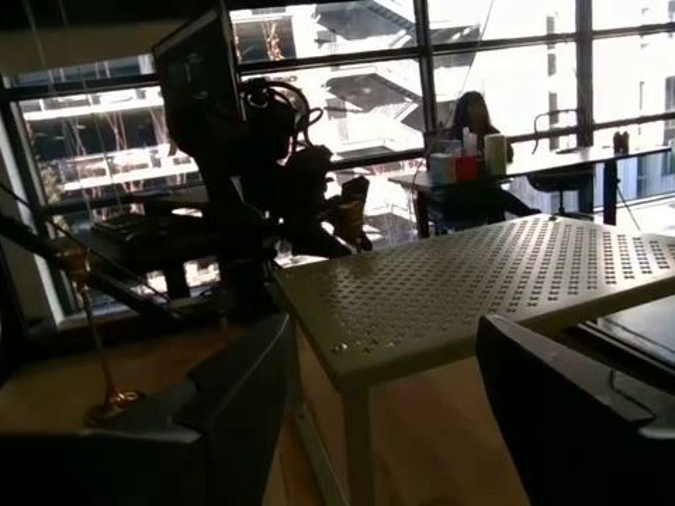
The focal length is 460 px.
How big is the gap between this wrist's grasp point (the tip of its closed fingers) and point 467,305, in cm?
20.4

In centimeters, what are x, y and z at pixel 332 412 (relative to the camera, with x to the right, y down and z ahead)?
(-0.5, 16.4, 46.7)

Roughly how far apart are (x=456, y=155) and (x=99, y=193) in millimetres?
2296

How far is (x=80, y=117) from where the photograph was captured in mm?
2922

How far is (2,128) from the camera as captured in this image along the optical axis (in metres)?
2.793

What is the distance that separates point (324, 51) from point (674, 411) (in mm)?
3476

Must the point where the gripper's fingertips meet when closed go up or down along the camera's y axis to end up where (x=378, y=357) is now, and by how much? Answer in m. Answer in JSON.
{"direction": "down", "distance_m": 0.038}

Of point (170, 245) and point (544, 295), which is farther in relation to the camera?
point (170, 245)

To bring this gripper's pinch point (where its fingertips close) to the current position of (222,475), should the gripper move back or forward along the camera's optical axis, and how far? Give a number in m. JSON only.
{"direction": "back", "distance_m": 0.044}

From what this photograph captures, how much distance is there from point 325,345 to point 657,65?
4.566 metres

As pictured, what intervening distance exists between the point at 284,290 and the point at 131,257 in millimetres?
838

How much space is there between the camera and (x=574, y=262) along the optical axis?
352 millimetres

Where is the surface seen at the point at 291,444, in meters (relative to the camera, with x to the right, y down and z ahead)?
(-0.042, 0.179, 0.425)

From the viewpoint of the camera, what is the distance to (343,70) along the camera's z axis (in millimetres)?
3251

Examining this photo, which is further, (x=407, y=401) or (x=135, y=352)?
(x=135, y=352)

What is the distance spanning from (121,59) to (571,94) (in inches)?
129.24

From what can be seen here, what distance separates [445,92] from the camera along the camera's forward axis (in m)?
3.352

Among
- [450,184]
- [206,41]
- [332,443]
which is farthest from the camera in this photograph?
[450,184]

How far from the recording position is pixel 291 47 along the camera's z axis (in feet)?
10.414

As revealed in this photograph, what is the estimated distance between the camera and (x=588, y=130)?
3.628m

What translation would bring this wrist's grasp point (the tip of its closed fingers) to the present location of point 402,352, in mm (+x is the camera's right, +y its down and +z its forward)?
(22, 35, 139)

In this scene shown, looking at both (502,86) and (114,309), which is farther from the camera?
(502,86)

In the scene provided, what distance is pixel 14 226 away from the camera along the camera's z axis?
2.155 feet

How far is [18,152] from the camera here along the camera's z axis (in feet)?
9.439

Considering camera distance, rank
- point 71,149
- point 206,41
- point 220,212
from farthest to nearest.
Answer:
point 71,149 > point 206,41 > point 220,212

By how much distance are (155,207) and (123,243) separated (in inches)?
12.49

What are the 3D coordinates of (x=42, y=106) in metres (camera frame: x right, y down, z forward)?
(-1.839, -0.918, 2.870)
